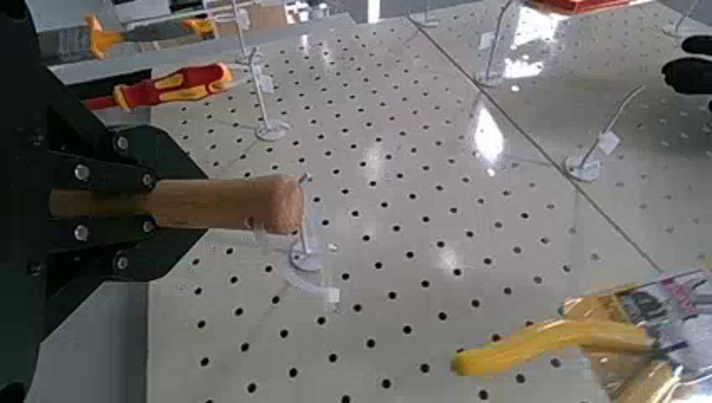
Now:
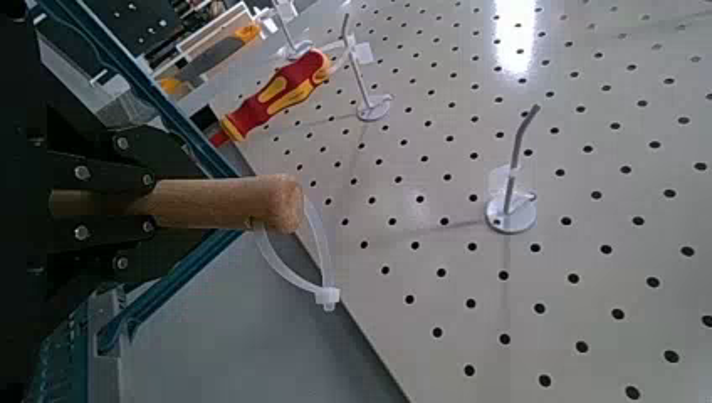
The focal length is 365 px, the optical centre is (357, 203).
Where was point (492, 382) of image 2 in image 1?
[215, 376]
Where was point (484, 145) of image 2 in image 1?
[329, 194]
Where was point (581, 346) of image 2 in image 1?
[293, 372]
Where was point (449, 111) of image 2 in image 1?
[322, 157]
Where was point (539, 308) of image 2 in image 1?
[284, 333]
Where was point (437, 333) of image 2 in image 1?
[201, 325]
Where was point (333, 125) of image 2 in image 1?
[233, 130]
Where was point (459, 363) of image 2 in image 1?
[201, 353]
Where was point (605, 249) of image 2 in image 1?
[357, 307]
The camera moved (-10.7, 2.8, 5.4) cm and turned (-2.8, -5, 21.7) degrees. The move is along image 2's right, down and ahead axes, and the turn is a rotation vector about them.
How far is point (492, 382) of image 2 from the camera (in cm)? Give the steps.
Same point in image 1: (215, 376)
Lens distortion: small
Corrected for the turn = (215, 376) rotated by (2.8, 5, -21.7) degrees = (319, 384)
Parallax in x = 319 − 492 = -173 px
Pixels from centre = 319 − 357 = -38 px
Depth = (focal length × move right − pixels from centre × move ahead) / parallax = (365 × (-10.7) − (-38) × 5.4) / (-173) = (-3905.5 − (-205.2)) / (-173) = -3700.3 / (-173) = 21.4 cm
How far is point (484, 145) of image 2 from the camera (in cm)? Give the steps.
Same point in image 1: (329, 194)
Lens distortion: small
Corrected for the turn = (329, 194) rotated by (2.8, 5, -21.7) degrees = (355, 182)
Parallax in x = 355 − 484 = -129 px
Pixels from centre = 355 − 357 = -2 px
Depth = (focal length × move right − pixels from centre × move ahead) / parallax = (365 × (-10.7) − (-2) × 5.4) / (-129) = (-3905.5 − (-10.8)) / (-129) = -3894.7 / (-129) = 30.2 cm
